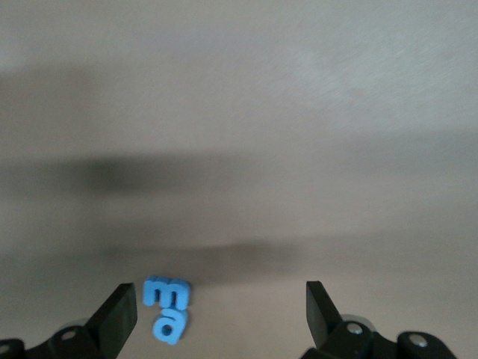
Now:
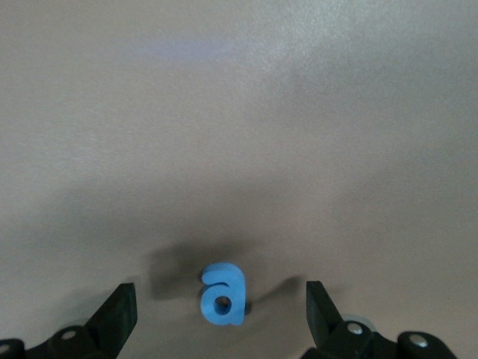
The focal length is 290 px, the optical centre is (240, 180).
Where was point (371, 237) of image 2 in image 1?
[271, 325]
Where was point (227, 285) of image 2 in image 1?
[175, 319]
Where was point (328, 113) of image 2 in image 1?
[274, 248]
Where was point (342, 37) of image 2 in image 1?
[298, 212]
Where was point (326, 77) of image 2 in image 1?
[280, 229]
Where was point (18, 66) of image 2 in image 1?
[106, 148]
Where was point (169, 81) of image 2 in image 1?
[190, 194]
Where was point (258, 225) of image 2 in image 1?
[207, 291]
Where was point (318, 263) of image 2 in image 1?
[234, 327]
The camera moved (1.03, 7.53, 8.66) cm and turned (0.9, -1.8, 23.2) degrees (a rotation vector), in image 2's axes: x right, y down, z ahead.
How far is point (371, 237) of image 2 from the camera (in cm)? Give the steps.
Same point in image 1: (271, 325)
Lens distortion: small
Corrected for the turn = (271, 325) rotated by (-0.9, 1.8, -23.2) degrees = (337, 305)
Shift in y = 305 − 237 = 68 px
Pixels from centre = 305 − 180 = 125 px
Depth = (focal length × move down − pixels from centre × move ahead) ÷ shift = (290 × 7.53 − 125 × 8.66) ÷ 68 = (2183.7 − 1082.5) ÷ 68 = 1101.2 ÷ 68 = 16.2 cm
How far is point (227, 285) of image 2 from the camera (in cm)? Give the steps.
Same point in image 1: (175, 319)
Lens distortion: small
Corrected for the turn = (175, 319) rotated by (-0.9, 1.8, -23.2) degrees = (245, 337)
Shift in y = 337 − 285 = 52 px
Pixels from centre = 337 − 180 = 157 px
Depth = (focal length × move down − pixels from centre × move ahead) ÷ shift = (290 × 7.53 − 157 × 8.66) ÷ 52 = (2183.7 − 1359.62) ÷ 52 = 824.08 ÷ 52 = 15.8 cm
